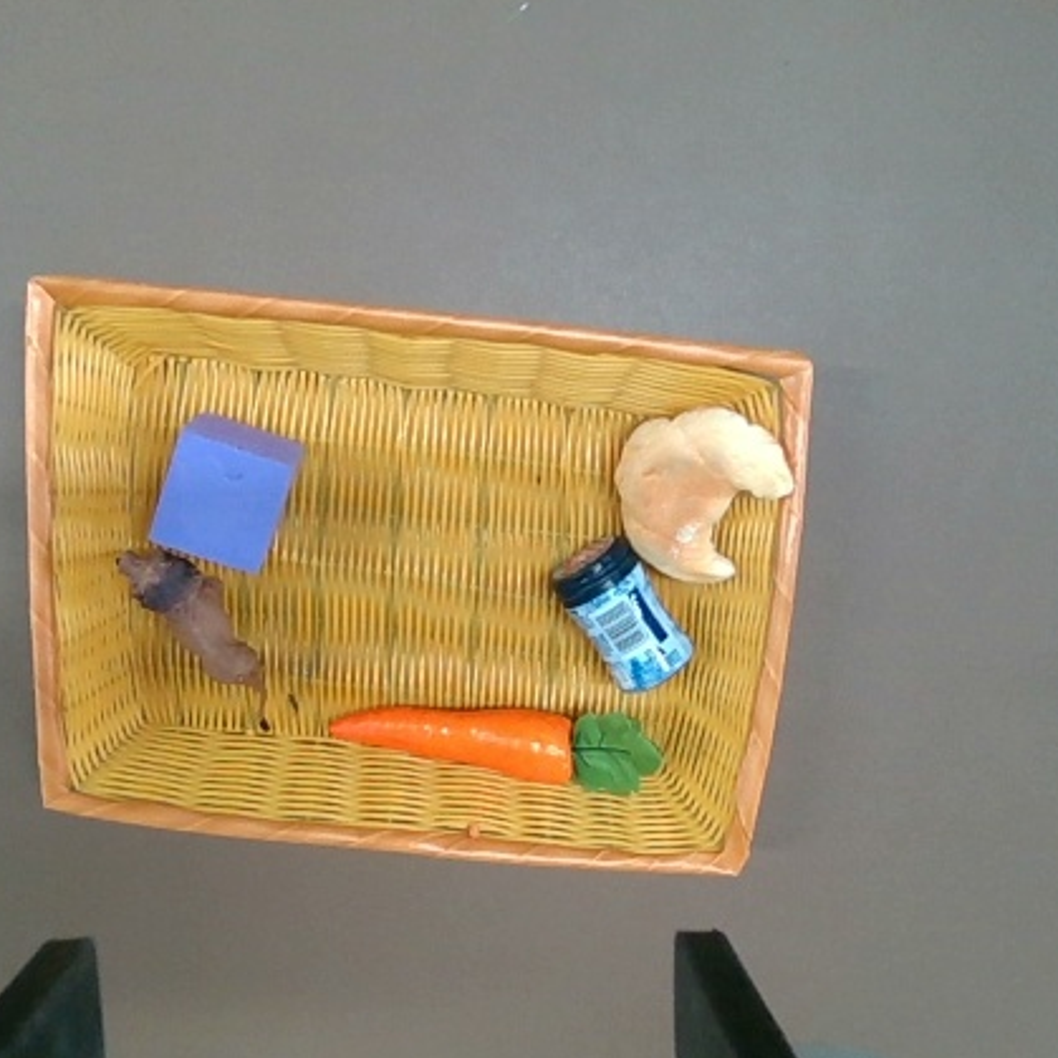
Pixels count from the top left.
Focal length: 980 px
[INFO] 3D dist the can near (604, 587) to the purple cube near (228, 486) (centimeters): 20.2
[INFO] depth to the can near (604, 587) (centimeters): 52.1
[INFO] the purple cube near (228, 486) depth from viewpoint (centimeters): 49.1
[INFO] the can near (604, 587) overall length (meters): 0.083
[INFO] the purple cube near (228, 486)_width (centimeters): 6.0
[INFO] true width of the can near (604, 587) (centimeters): 4.2
